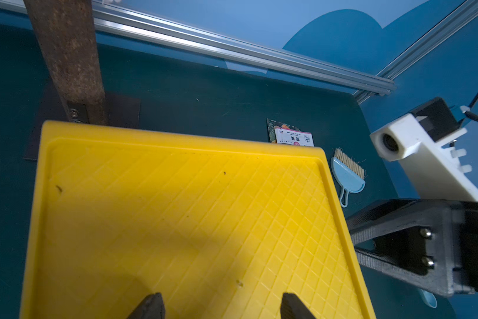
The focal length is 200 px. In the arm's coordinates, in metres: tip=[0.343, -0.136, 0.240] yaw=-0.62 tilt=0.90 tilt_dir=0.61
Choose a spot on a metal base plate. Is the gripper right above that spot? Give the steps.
Metal base plate: pixel (123, 106)
Going straight down, the gripper lands at: (209, 286)
Gap right in the image ≈ -0.095 m
Gap up in the image ≈ 0.250 m
Image right, in the arm's axes = (cos(yaw), sin(yaw)) = (cos(-0.62), sin(-0.62)) = (0.814, -0.581)
Image up, in the arm's axes = (-sin(yaw), cos(yaw)) = (0.581, 0.814)
Move = gap right · image right + gap up · image up = -0.095 · (0.814, -0.581) + 0.250 · (0.581, 0.814) = (0.068, 0.259) m
Target = tip + move = (0.343, -0.136) + (0.068, 0.259) = (0.411, 0.123) m
Distance to move = √(0.068² + 0.259²) = 0.268 m
Lined up (within 0.02 m)? 0.268 ≥ 0.02, so no
